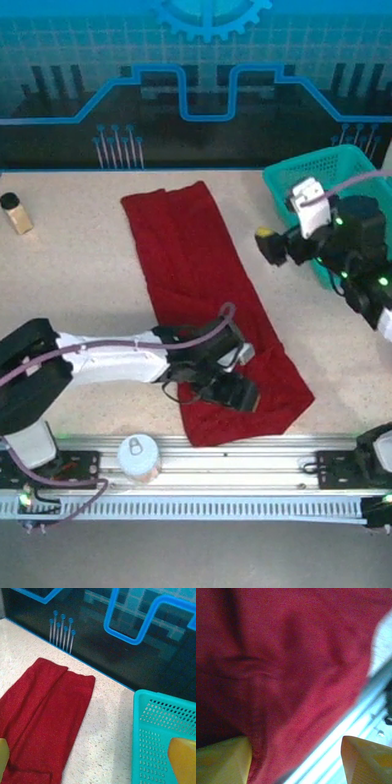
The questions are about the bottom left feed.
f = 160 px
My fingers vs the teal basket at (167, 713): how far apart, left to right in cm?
right 21.9
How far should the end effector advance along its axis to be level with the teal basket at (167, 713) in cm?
29.0
